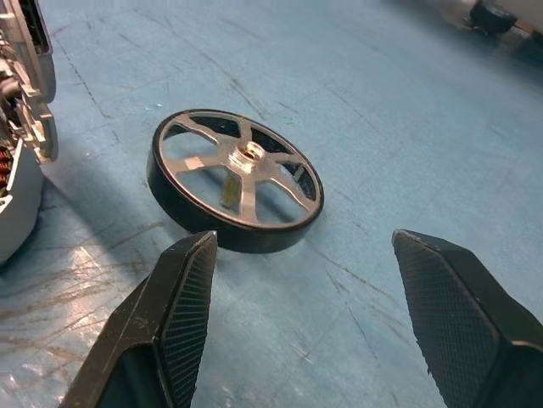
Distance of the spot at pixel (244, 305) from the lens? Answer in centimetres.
The spot at pixel (244, 305) sits 14.5 cm from the camera.

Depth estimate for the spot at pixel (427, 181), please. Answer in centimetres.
The distance between the lens and the spot at pixel (427, 181) is 22.0 cm.

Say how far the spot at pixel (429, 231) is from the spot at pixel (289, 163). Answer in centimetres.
The spot at pixel (289, 163) lies at a distance from the spot at pixel (429, 231) of about 9.3 cm.

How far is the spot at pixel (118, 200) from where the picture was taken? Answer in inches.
The estimated depth of the spot at pixel (118, 200) from the camera is 6.4 in.

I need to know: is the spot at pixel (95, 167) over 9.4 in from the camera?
no

